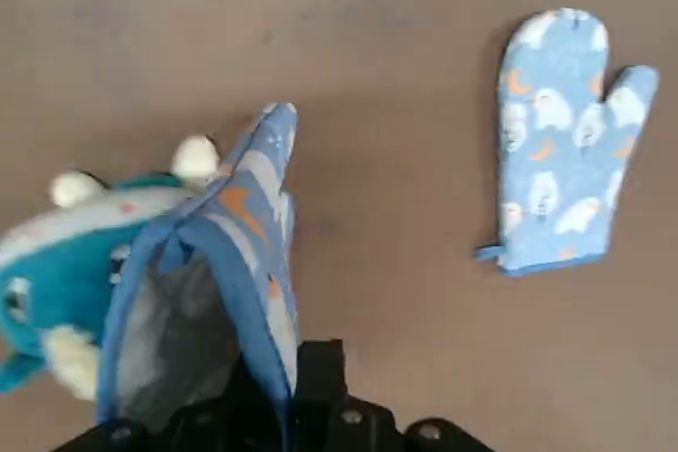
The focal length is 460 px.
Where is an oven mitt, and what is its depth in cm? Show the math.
Pixel: (568, 142)
Endpoints: (518, 274), (597, 19)
Size in the image = √((597 - 518)² + (274 - 19)²) = 267 px
Physical size ≈ 25.6 cm
Depth = focal length × physical size / size in the image = 460 × 25.6 / 267 = 44.1 cm
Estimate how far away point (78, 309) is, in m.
0.23
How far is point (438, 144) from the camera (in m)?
0.44
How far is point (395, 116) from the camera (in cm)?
42.2
